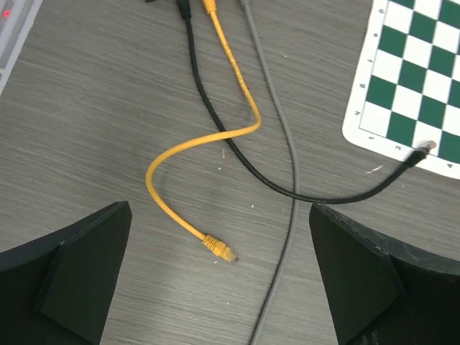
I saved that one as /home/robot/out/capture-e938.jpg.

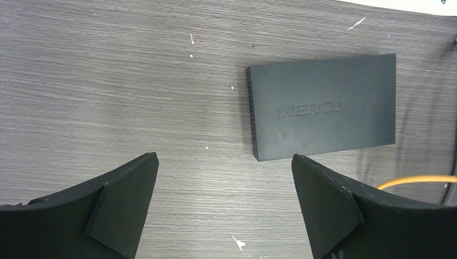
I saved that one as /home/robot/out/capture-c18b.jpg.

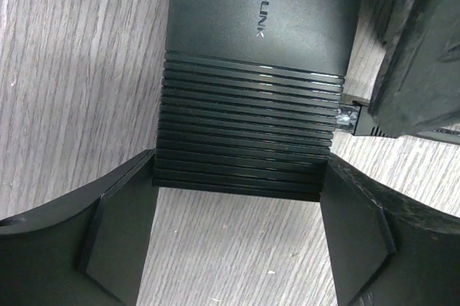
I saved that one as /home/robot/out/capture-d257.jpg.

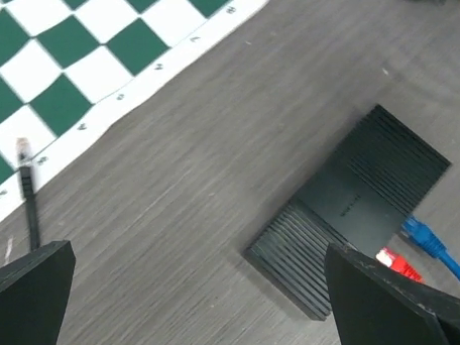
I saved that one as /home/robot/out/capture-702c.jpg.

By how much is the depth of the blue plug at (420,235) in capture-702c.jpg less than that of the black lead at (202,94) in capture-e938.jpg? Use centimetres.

5.6cm

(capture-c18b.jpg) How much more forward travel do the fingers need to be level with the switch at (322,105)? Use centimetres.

Approx. 9.4cm

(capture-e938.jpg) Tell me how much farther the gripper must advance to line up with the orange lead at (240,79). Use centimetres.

Approx. 23.0cm

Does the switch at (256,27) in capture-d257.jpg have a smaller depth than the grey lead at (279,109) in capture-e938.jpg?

Yep

